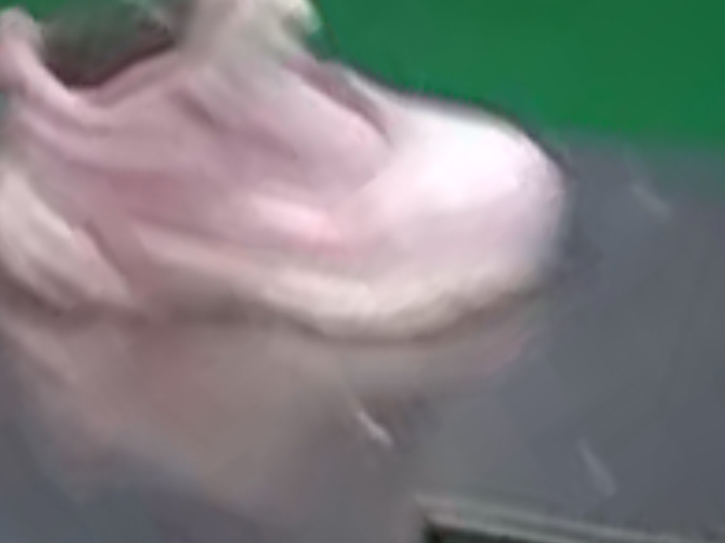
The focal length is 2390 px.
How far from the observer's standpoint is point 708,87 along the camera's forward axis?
8.336 ft

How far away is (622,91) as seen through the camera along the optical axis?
260.7 cm

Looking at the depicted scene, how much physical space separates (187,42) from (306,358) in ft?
0.607

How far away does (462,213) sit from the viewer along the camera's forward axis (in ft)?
3.132

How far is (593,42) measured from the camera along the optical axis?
8.686 ft

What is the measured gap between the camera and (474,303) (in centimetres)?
95.9

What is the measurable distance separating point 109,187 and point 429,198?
12.8cm

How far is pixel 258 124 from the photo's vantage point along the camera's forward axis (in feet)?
3.098

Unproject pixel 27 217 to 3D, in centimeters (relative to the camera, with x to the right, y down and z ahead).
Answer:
(-13.5, -2.2, 96.4)

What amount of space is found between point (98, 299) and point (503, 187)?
16.9cm

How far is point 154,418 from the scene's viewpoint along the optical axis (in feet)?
3.407

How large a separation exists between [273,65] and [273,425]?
0.178m

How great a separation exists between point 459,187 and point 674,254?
1682 millimetres

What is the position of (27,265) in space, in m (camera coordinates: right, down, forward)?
(-0.136, -0.002, 0.969)

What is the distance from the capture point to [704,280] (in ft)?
8.881

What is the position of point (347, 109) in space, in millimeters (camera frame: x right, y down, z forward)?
(-6, -64, 953)

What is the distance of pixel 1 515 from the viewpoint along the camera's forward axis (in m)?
0.954
